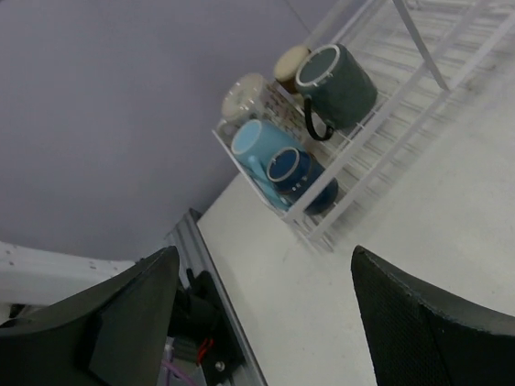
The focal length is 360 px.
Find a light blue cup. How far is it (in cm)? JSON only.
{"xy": [260, 138], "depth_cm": 47.2}
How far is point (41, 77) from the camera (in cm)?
56.5
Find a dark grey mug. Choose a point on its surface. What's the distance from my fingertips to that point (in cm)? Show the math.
Where the fingertips would meet: pixel (263, 247), depth ≈ 14.9 cm
Dark grey mug: pixel (335, 87), depth ≈ 46.7 cm
Ahead = object depth - fingertip depth = 46.7 - 14.9 = 31.8 cm
Right of the fingertips ≈ 9.1 cm
Down from the fingertips ≈ -16.9 cm
Distance = √(ahead² + right² + down²) = √(31.8² + 9.1² + (-16.9)²) = 37.1 cm
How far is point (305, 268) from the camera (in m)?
0.51
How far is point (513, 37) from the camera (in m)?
0.45
